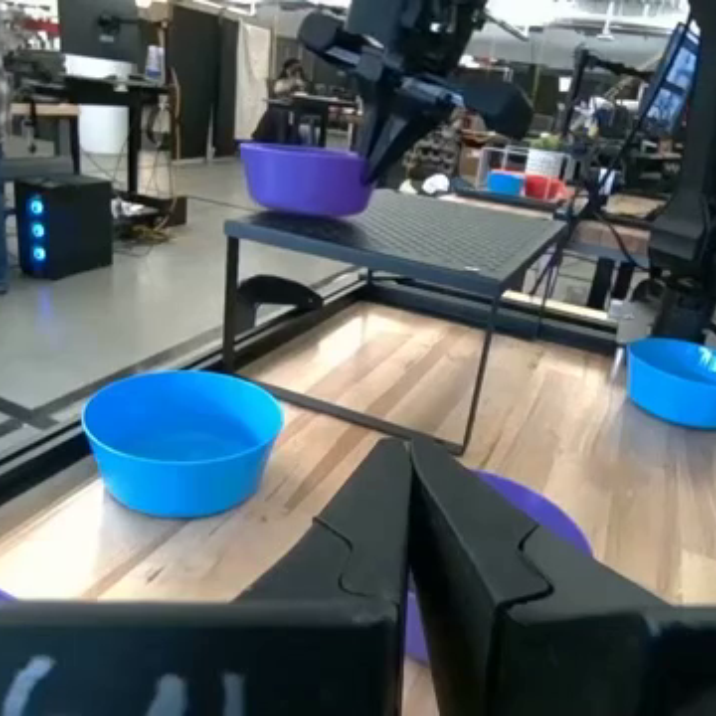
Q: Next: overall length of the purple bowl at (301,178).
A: 0.094 m or so.
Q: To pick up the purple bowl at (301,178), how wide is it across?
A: The purple bowl at (301,178): about 0.049 m.
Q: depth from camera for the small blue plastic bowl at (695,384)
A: 0.529 m from the camera.
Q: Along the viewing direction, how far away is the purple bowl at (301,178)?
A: Roughly 0.473 m from the viewpoint.
